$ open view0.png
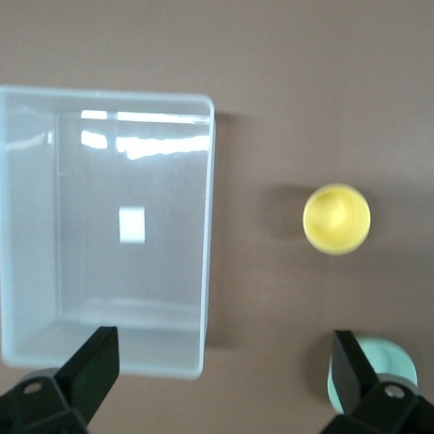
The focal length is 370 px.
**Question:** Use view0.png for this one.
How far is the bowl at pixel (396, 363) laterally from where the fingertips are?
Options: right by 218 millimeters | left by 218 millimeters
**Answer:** right by 218 millimeters

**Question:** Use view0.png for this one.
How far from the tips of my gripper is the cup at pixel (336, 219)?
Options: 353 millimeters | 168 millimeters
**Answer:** 353 millimeters

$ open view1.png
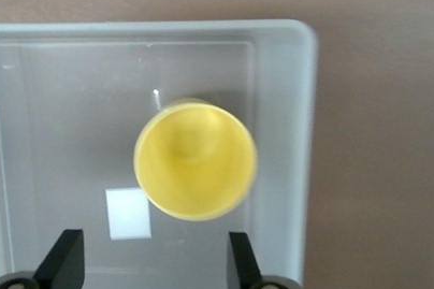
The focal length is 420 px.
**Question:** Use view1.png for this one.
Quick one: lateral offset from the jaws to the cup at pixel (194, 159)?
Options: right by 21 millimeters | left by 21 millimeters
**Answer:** right by 21 millimeters

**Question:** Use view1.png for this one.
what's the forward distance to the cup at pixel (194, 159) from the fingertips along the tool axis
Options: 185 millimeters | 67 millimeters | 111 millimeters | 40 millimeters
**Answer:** 185 millimeters

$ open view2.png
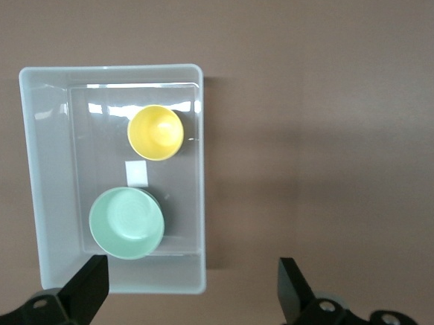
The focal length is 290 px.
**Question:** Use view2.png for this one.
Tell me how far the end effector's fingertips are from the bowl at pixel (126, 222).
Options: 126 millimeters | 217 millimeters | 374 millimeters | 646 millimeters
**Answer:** 374 millimeters

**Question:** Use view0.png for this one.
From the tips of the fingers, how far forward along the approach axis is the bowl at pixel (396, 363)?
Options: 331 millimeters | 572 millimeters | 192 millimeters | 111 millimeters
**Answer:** 331 millimeters

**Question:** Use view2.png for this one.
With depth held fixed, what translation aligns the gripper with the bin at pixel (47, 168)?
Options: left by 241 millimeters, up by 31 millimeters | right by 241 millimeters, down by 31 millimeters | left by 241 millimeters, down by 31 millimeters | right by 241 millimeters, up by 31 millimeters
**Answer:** left by 241 millimeters, up by 31 millimeters

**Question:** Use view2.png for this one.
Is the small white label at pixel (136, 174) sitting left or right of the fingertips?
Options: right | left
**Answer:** left

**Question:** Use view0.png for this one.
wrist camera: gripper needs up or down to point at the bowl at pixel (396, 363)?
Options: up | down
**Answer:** down

